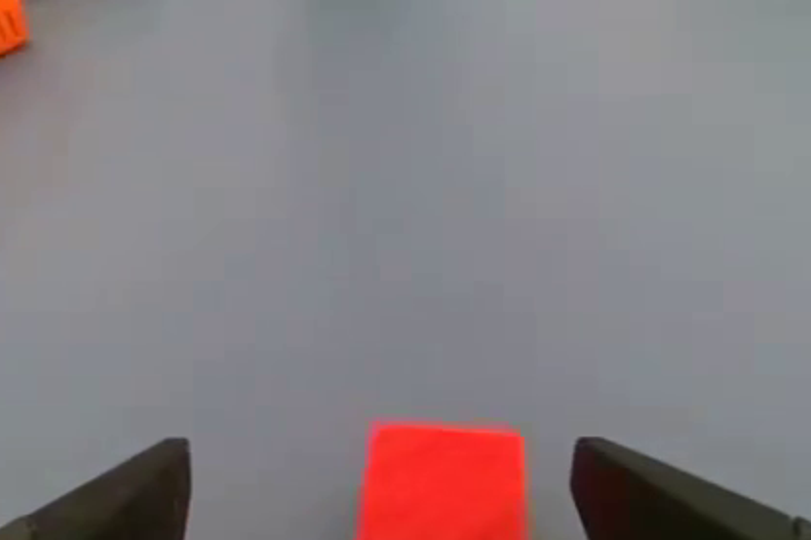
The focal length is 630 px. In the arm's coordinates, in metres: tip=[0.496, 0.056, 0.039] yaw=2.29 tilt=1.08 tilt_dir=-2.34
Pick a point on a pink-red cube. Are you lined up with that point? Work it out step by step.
Pink-red cube: pixel (441, 525)
Where the gripper would land, going straight down: (385, 490)
Offset right in the image ≈ 0.010 m
Offset up in the image ≈ -0.007 m
Image right, in the arm's axes = (cos(yaw), sin(yaw)) = (cos(2.29), sin(2.29)) = (-0.659, 0.752)
Image up, in the arm's axes = (-sin(yaw), cos(yaw)) = (-0.752, -0.659)
Move = offset right × image right + offset up × image up = 0.010 × (-0.659, 0.752) + (-0.007) × (-0.752, -0.659) = (-0.001, 0.012) m
Target = tip + move = (0.496, 0.056) + (-0.001, 0.012) = (0.495, 0.068) m
Length of the move = √((-0.001)² + 0.012²) = 0.012 m
Lined up (within 0.02 m)? 0.012 < 0.02, so yes
